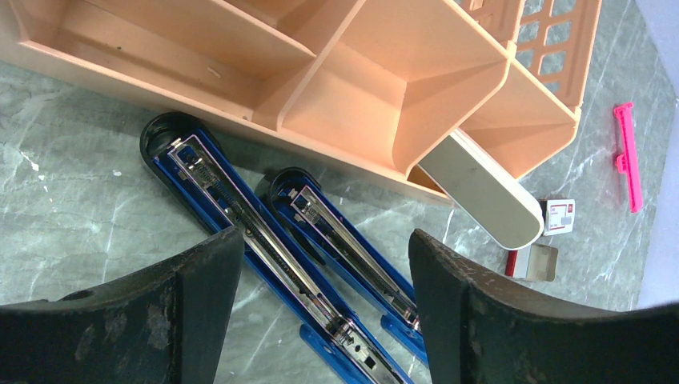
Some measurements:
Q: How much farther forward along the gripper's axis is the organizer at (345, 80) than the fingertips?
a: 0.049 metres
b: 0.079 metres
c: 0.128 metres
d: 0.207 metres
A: b
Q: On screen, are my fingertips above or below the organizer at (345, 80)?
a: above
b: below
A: b
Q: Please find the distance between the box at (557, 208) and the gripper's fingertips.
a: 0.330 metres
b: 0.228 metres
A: a
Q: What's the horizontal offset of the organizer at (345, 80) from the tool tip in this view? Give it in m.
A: 0.009 metres right
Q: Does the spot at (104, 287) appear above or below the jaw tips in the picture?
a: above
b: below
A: b
